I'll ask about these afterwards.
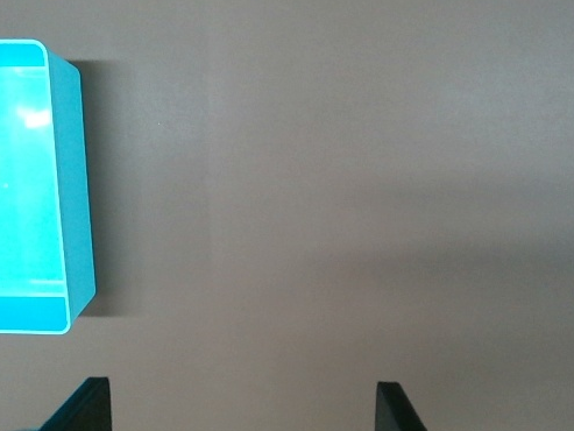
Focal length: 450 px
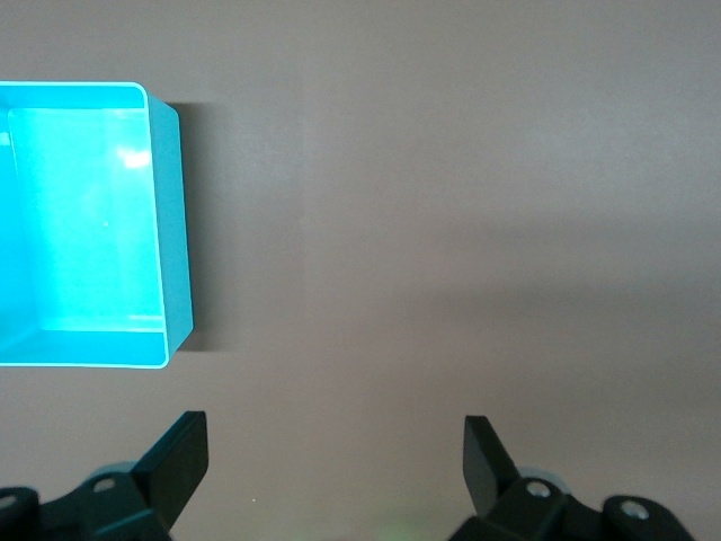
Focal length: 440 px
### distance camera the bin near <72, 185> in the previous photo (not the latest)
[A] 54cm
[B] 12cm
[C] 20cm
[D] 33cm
A

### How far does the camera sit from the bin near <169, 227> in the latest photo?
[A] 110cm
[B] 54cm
B

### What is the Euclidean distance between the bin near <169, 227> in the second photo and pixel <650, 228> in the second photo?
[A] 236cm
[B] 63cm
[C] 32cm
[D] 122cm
B

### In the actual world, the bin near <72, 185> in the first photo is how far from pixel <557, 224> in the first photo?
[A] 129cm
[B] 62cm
B

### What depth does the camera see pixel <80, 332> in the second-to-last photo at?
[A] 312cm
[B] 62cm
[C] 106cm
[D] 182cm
B

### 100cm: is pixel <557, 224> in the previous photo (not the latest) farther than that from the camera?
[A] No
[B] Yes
A

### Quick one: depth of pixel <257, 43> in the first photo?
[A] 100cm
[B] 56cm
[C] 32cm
B

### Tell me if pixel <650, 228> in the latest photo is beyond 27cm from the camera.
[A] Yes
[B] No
A

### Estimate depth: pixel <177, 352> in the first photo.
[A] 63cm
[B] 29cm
A

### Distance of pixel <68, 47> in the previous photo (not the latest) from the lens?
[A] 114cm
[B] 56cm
B

